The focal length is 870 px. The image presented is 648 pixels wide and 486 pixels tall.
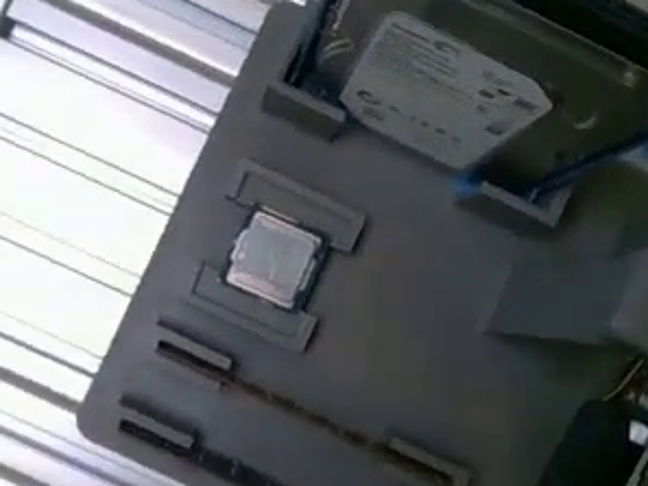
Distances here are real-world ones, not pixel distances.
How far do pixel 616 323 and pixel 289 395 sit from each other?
0.157 m

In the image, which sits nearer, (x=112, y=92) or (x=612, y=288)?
(x=612, y=288)

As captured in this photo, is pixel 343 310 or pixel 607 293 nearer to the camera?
pixel 607 293

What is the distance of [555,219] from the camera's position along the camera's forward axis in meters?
0.349

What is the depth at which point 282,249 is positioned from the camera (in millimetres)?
360

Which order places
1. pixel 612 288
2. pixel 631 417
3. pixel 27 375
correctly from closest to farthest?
1. pixel 612 288
2. pixel 631 417
3. pixel 27 375

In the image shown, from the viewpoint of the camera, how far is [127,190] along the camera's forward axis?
375 mm

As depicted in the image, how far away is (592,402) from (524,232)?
7.6cm

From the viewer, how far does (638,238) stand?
1.220 ft

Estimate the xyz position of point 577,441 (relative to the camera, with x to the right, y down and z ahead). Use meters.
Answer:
(0.098, 0.078, 0.343)

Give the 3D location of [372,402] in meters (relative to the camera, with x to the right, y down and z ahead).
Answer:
(0.020, 0.069, 0.371)

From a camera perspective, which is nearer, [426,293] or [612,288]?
[612,288]

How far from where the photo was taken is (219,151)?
1.215 feet

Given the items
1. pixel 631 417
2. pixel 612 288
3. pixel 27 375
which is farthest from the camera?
pixel 27 375

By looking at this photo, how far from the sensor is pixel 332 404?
369 millimetres

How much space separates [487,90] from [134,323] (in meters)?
0.171

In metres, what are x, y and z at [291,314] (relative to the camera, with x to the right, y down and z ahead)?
(-0.014, 0.030, 0.362)

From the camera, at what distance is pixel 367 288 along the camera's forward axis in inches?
14.74

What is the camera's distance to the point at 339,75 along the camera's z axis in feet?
1.079

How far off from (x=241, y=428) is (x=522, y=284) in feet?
0.430

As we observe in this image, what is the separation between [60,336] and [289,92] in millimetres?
142

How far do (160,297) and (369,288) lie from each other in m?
0.090

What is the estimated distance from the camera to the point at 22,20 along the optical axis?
0.372 metres
